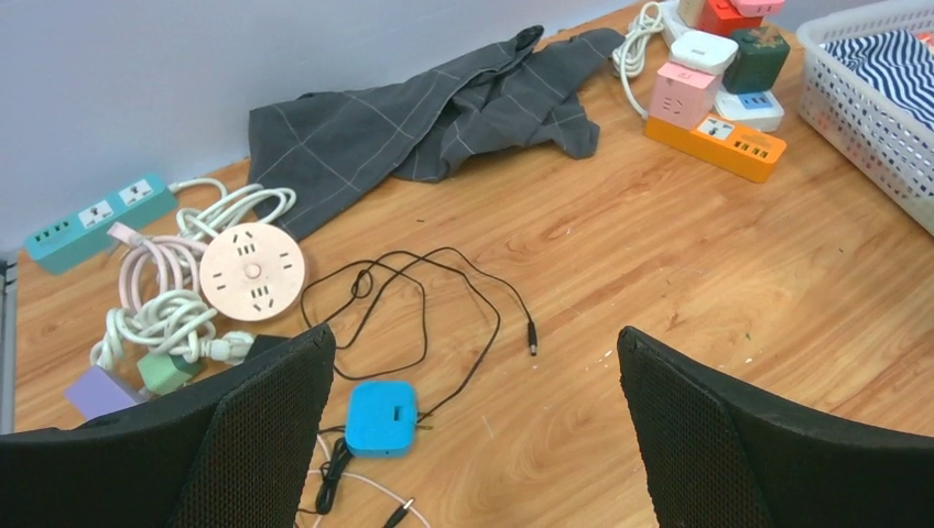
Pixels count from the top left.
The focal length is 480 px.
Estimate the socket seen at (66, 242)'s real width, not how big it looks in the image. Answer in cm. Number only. 5
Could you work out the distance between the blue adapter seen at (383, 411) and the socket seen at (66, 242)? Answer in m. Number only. 0.45
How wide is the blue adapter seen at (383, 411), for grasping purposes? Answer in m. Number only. 0.06
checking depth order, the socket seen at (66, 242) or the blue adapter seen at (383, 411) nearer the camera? blue adapter
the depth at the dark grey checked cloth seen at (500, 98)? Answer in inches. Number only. 24
